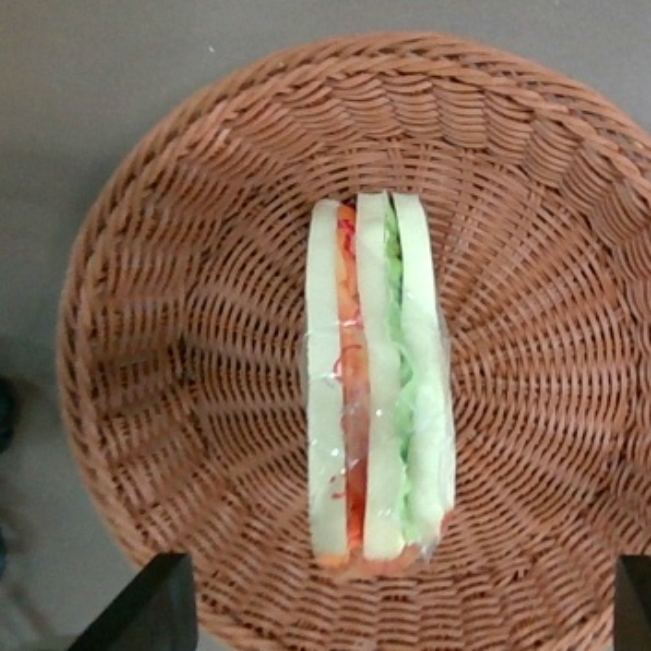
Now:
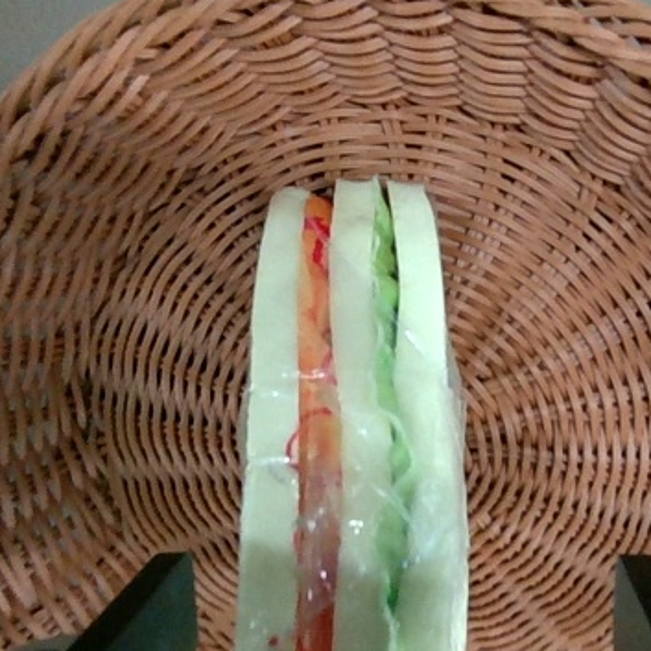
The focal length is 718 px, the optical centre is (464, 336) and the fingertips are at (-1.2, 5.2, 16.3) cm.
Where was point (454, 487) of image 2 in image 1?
[442, 389]
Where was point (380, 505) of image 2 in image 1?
[395, 400]
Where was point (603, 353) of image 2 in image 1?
[550, 308]
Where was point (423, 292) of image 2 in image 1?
[418, 267]
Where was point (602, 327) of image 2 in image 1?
[548, 290]
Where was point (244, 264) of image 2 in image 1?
[293, 254]
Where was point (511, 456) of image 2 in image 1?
[488, 385]
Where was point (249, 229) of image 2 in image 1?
[297, 229]
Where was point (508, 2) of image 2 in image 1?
[466, 76]
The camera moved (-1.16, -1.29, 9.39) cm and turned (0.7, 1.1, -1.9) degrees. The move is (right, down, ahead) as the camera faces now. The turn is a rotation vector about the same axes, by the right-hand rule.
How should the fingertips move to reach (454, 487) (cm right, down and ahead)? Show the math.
In image 1: (442, 389)
Lens distortion: small
With the camera's turn undone = (442, 389) rotated by (-0.7, -1.1, 1.9) degrees = (426, 397)
Disparity in y = 397 - 487 = -90 px
Pixels from centre = 397 - 336 = 61 px
Depth = (focal length * move down - pixels from centre * move ahead) / disparity = (718 * (-1.29) - 61 * 9.39) / (-90) = (-926.22 - 572.79) / (-90) = -1499.01 / (-90) = 16.7 cm
Right of the camera = (x - centre x) * depth / focal length = (454 - 464) * 16.7 / 718 = -0.2 cm
Down from the camera = (y - centre y) * depth / focal length = (487 - 336) * 16.7 / 718 = 3.5 cm
From the fingertips = (right, down, depth) - fingertips = (-0.2, 3.5, 16.7) - (-1.2, 5.2, 16.3) = (1.0, -1.7, 0.4) cm
If I closed now, would that point be between the fingertips? maybe
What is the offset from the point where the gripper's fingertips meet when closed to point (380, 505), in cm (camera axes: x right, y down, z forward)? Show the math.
In image 1: (395, 400)
Lens distortion: small
With the camera's turn undone = (395, 400) rotated by (-0.7, -1.1, 1.9) degrees = (379, 406)
Disparity in y = 406 - 505 = -99 px
Pixels from centre = 406 - 336 = 70 px
Depth = (focal length * move down - pixels from centre * move ahead) / disparity = (718 * (-1.29) - 70 * 9.39) / (-99) = (-926.22 - 657.3) / (-99) = -1583.52 / (-99) = 16.0 cm
Right of the camera = (x - centre x) * depth / focal length = (380 - 464) * 16.0 / 718 = -1.9 cm
Down from the camera = (y - centre y) * depth / focal length = (505 - 336) * 16.0 / 718 = 3.8 cm
From the fingertips = (right, down, depth) - fingertips = (-1.9, 3.8, 16.0) - (-1.2, 5.2, 16.3) = (-0.7, -1.4, -0.3) cm
If I closed now, would that point be between the fingertips? maybe
